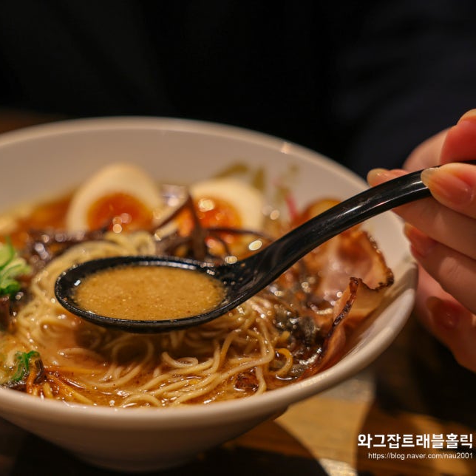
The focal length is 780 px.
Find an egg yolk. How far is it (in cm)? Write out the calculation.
Pixel: (119, 213)
Opposite edges: (88, 212), (152, 214)
Apparent size = √((152 - 88)² + (214 - 212)²) = 64 px
Physical size ≈ 3.1 cm
Distance = focal length · physical size / apparent size = 780 · 3.1 / 64 = 37.8 cm
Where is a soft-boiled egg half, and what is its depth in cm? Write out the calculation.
Pixel: (115, 200)
Opposite edges: (66, 213), (160, 190)
Apparent size = √((160 - 66)² + (213 - 190)²) = 97 px
Physical size ≈ 4.7 cm
Distance = focal length · physical size / apparent size = 780 · 4.7 / 97 = 37.8 cm
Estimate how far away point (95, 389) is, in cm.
27.6
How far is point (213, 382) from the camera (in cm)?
27.2
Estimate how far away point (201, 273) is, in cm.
30.0
